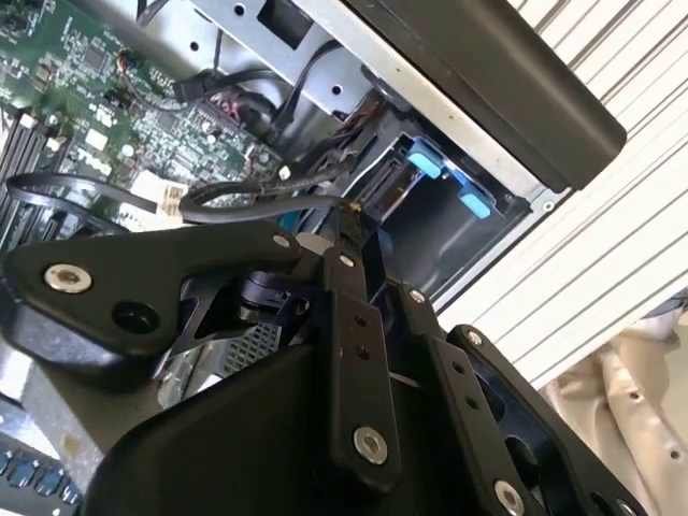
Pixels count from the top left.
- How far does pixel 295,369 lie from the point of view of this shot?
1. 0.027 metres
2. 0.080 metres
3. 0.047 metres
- 2. 0.080 metres
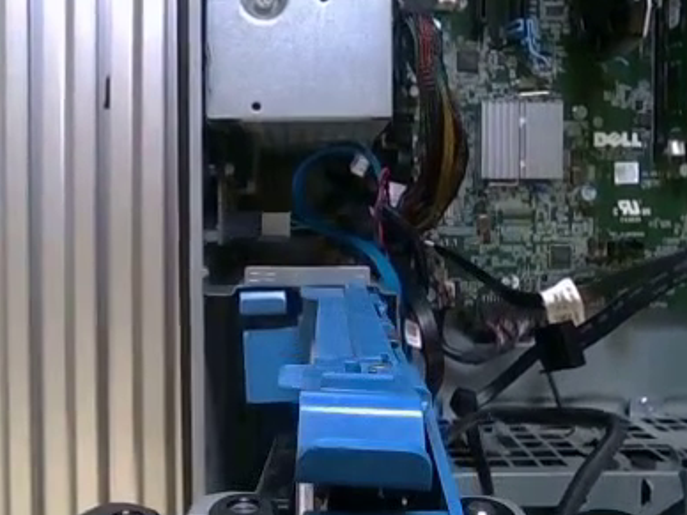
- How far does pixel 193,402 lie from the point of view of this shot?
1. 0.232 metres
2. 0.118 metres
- 1. 0.232 metres
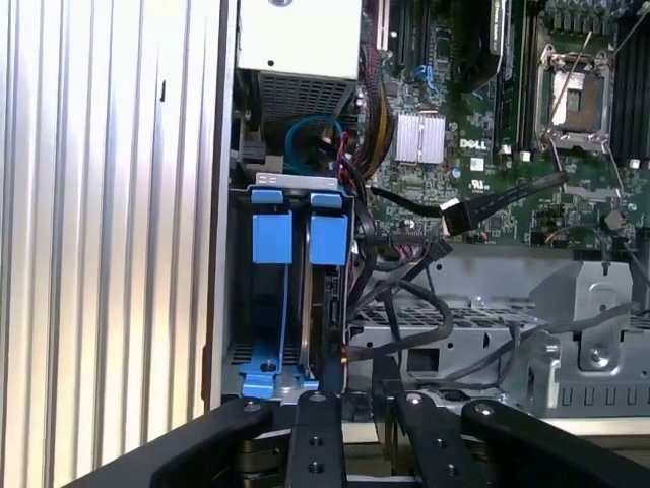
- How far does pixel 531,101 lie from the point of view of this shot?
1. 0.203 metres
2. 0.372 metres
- 2. 0.372 metres
